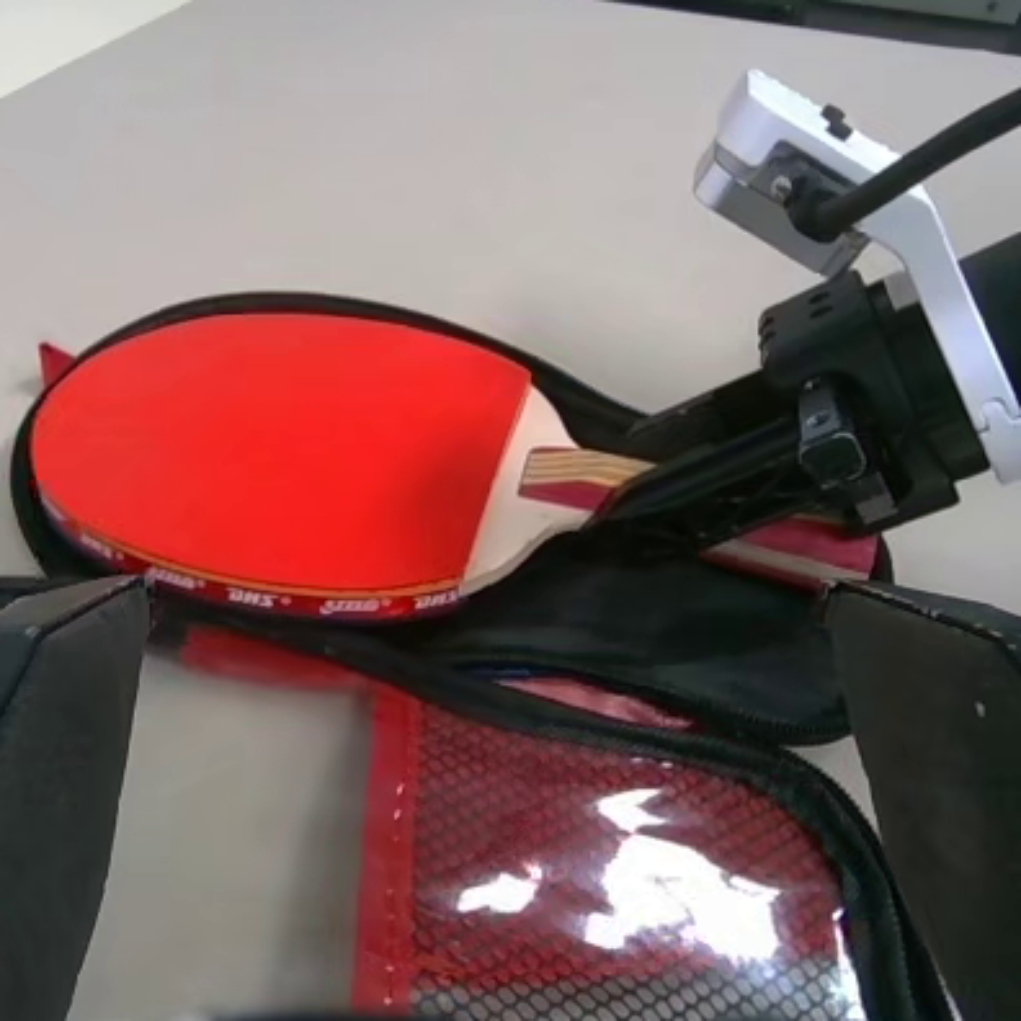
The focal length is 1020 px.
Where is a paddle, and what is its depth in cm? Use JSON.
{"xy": [279, 457], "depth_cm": 29.5}
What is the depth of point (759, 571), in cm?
28.3
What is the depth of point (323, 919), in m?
0.213
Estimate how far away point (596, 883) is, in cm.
21.5
